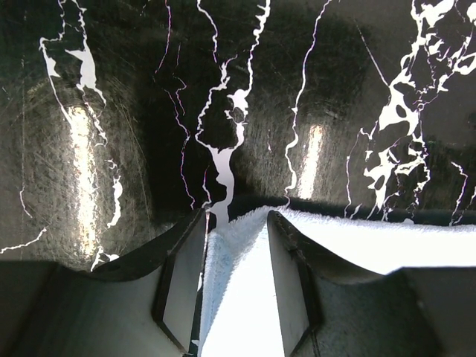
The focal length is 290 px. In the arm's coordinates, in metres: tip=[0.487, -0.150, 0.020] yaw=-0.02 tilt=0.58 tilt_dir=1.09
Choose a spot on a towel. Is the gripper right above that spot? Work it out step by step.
Towel: pixel (240, 317)
Going straight down, the gripper lands at: (231, 212)
Error right in the picture ≈ 0.006 m
Error up in the picture ≈ -0.074 m
Picture right, in the arm's axes = (cos(yaw), sin(yaw)) = (cos(-0.02), sin(-0.02)) = (1.000, -0.020)
Picture up, in the arm's axes = (-sin(yaw), cos(yaw)) = (0.020, 1.000)
Move = error right × picture right + error up × picture up = 0.006 × (1.000, -0.020) + (-0.074) × (0.020, 1.000) = (0.005, -0.074) m
Goal = tip + move = (0.487, -0.150) + (0.005, -0.074) = (0.492, -0.224) m
Distance to move = √(0.005² + (-0.074)²) = 0.074 m
Lined up (within 0.02 m)? 0.074 ≥ 0.02, so no
